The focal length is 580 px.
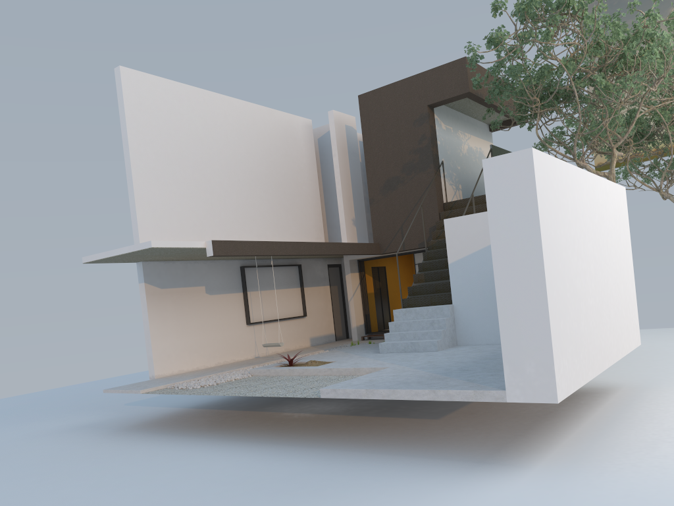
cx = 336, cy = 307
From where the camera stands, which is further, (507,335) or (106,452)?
(106,452)

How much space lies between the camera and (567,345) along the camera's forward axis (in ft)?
18.7

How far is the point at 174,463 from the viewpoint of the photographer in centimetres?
722

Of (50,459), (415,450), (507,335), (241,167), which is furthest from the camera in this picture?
(241,167)

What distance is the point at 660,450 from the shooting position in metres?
5.70

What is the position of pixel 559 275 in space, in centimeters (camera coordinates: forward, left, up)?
(569, -218, 32)

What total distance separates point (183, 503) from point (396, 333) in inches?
219

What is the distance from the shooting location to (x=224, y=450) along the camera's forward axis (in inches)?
298

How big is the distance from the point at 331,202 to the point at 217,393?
8.56 m

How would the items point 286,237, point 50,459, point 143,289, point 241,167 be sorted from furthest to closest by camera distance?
point 286,237
point 241,167
point 143,289
point 50,459

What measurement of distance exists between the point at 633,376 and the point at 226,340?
25.3 ft

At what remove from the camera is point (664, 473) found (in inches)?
199

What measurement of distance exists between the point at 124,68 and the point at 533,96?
7598mm

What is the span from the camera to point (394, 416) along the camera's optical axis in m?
8.54

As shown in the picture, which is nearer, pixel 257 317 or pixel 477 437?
pixel 477 437

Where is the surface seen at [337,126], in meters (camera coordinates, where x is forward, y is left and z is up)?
(14.62, -0.02, 4.57)

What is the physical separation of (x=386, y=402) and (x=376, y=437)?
90.4 inches

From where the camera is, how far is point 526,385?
5.52 metres

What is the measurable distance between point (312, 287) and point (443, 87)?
5.56m

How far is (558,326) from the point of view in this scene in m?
5.53

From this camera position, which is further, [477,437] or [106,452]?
[106,452]

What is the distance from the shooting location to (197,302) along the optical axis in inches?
461

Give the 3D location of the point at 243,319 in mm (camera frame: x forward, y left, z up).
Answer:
(12654, 2042, -259)
